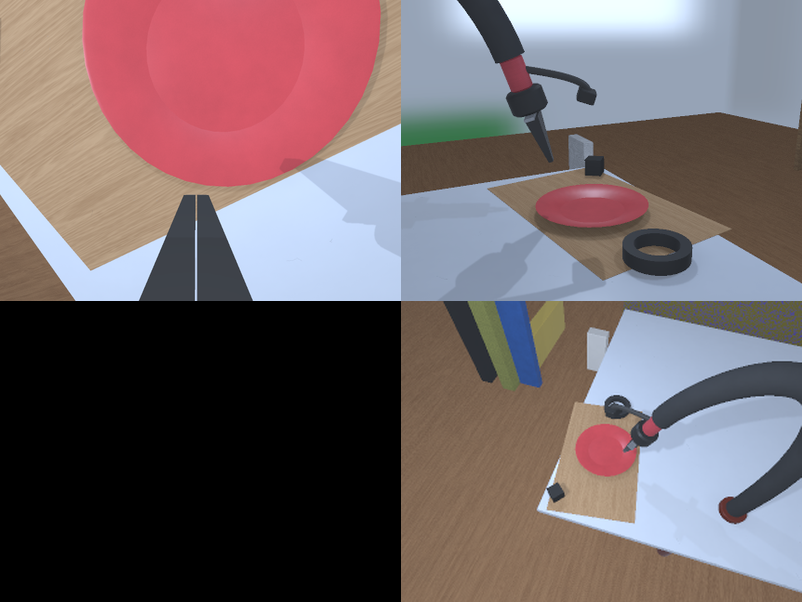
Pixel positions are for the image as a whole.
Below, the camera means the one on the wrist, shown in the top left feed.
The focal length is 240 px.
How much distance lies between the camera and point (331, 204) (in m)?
0.24

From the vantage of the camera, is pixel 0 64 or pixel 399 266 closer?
pixel 0 64

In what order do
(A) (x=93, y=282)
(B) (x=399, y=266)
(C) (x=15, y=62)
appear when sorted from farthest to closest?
(A) (x=93, y=282) → (B) (x=399, y=266) → (C) (x=15, y=62)

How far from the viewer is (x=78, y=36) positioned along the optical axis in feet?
0.71

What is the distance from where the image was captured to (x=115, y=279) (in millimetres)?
301

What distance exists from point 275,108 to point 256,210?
10.8cm

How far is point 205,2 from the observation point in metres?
0.20

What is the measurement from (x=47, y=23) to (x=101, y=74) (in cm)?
6.8

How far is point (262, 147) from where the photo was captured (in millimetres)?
221

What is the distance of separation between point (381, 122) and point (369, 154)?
31 mm

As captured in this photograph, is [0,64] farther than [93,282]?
No

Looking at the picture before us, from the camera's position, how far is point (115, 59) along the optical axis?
207mm

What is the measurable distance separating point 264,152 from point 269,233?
0.322 ft

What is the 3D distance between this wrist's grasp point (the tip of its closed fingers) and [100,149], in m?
0.15

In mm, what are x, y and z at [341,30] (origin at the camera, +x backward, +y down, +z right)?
(-186, -92, 108)

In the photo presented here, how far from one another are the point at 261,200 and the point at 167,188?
0.322 feet

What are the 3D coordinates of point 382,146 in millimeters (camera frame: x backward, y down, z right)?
(-224, -3, 168)

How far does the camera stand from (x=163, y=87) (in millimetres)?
219

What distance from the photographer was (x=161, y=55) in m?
0.21

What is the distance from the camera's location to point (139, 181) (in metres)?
0.26

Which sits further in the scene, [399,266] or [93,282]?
[93,282]

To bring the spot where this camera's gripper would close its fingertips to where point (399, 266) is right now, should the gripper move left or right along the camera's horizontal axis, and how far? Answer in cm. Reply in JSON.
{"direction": "right", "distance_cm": 21.5}

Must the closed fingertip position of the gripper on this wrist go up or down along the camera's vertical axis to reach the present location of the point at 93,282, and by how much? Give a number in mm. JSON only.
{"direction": "down", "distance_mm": 139}

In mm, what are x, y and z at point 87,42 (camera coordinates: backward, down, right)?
(-200, -88, -93)

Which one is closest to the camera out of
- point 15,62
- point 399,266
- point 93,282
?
point 15,62

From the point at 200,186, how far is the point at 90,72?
146mm

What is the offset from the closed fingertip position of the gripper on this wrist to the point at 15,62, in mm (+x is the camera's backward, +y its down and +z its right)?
(-91, -110, -171)
